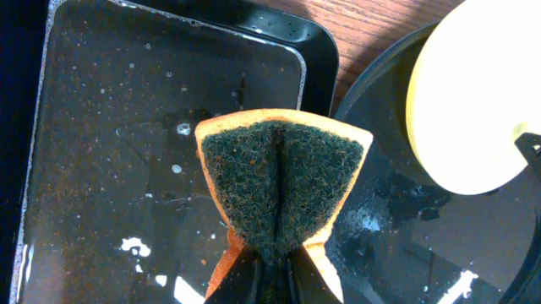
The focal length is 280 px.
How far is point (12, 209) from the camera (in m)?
0.162
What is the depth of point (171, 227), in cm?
19.9
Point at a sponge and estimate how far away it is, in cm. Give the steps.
Pixel: (282, 155)
Opposite edges: (201, 158), (337, 213)
Size in pixels = sqrt((337 - 201)**2 + (213 - 158)**2) = 147 px
True size ~ 4.4 cm
Distance from the camera = focal length * true size / size in pixels = 280 * 4.4 / 147 = 8.4 cm
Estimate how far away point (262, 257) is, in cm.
7.9
